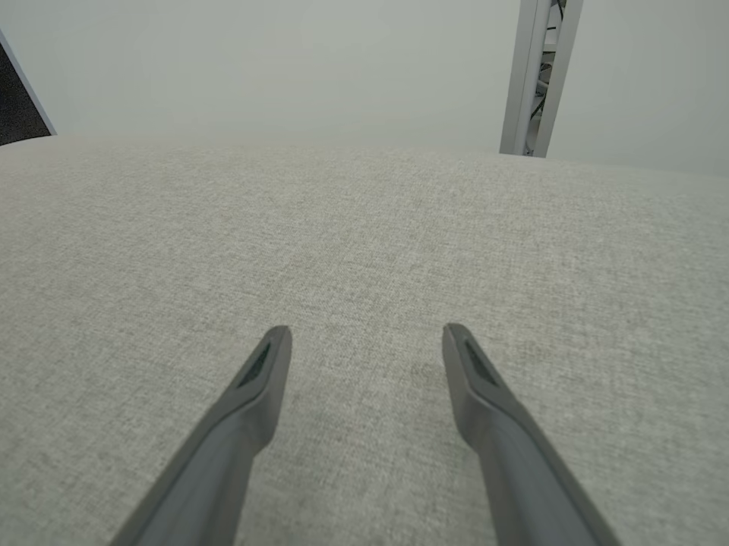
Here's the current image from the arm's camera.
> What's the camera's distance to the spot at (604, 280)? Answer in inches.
around 6 inches
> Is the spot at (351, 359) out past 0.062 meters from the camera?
yes
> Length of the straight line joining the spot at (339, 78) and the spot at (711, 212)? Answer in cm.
around 48 centimeters
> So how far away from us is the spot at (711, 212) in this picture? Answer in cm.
around 18 centimeters
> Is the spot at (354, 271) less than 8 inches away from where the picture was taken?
yes
